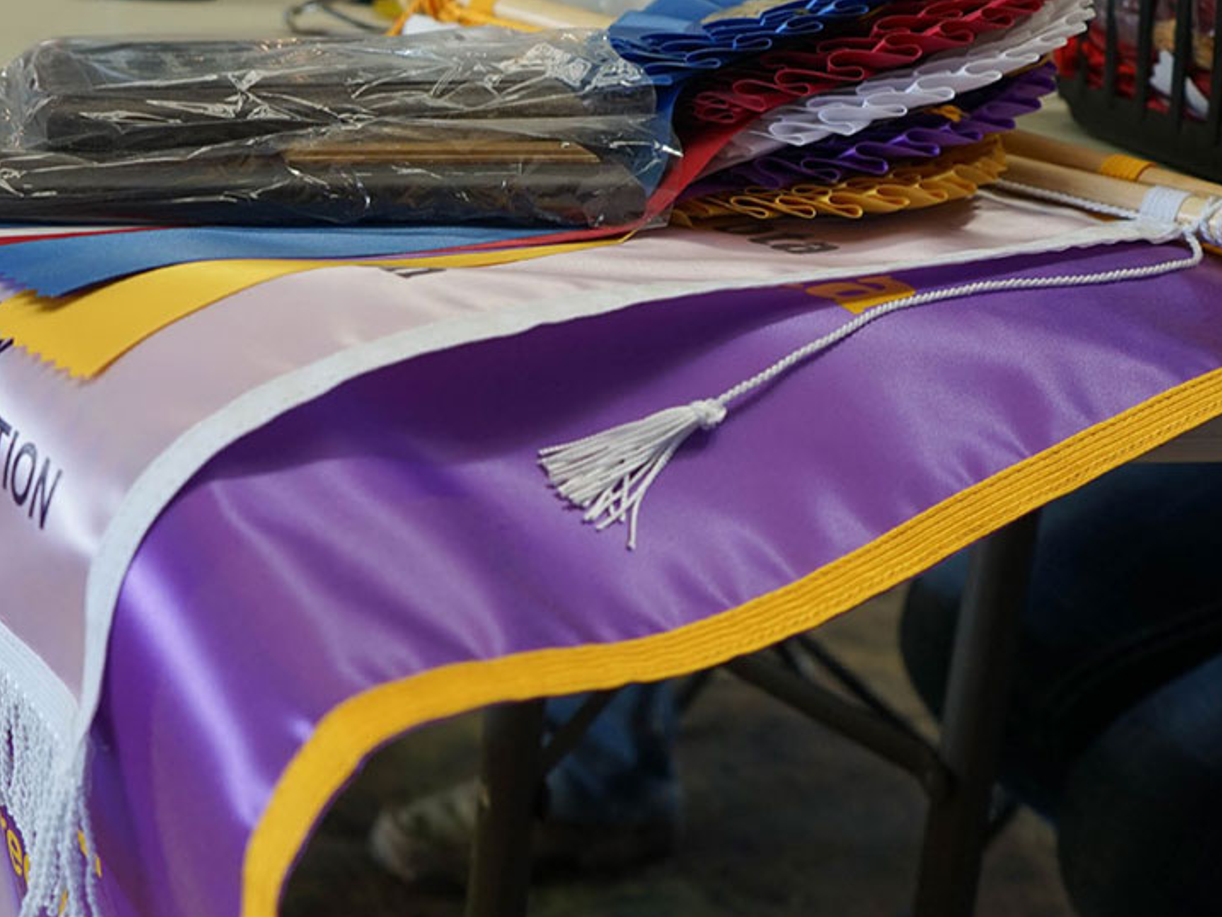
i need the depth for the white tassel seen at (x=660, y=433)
91.2 cm
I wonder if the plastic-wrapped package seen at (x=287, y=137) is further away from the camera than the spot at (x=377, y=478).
Yes
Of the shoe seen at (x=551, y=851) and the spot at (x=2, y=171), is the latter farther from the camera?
No
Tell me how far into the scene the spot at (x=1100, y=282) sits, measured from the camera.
103.0 cm
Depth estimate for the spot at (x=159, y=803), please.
84.5 cm
